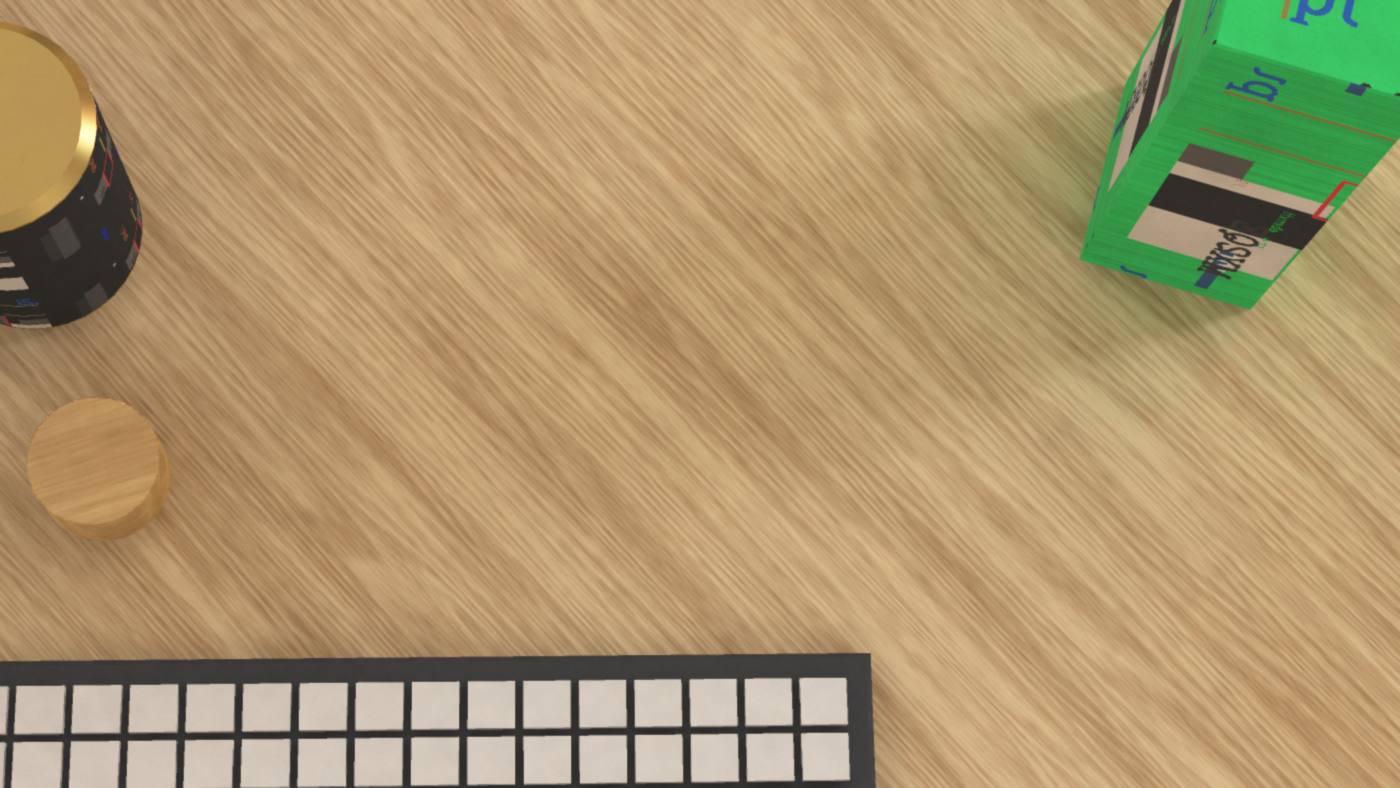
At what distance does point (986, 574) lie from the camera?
3.032 ft

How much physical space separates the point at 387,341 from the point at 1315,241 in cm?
34.6

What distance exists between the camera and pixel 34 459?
34.93 inches

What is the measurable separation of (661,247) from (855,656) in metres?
0.168

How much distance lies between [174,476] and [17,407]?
0.202ft

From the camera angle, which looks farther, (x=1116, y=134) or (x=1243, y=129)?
(x=1116, y=134)

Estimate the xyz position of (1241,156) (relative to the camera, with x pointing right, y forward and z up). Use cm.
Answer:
(17.4, 83.5, 7.7)

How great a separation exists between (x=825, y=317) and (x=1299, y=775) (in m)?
0.234

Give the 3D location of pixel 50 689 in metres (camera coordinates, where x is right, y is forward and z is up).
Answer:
(-0.220, 0.876, -0.100)

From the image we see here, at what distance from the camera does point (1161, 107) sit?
847 millimetres

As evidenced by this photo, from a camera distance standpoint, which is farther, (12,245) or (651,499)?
(651,499)

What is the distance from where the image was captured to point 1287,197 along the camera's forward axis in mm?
854

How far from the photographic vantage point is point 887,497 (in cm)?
93.0

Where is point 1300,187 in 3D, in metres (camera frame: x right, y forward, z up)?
(0.196, 0.844, 0.067)

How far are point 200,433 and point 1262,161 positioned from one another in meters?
0.380

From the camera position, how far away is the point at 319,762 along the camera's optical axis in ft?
2.871

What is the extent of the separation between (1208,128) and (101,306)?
1.290 ft

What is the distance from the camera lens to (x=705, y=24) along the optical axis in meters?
0.976

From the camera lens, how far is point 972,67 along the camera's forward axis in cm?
97.7

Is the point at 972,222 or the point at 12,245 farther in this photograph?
the point at 972,222

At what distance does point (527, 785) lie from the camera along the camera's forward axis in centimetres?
88.0
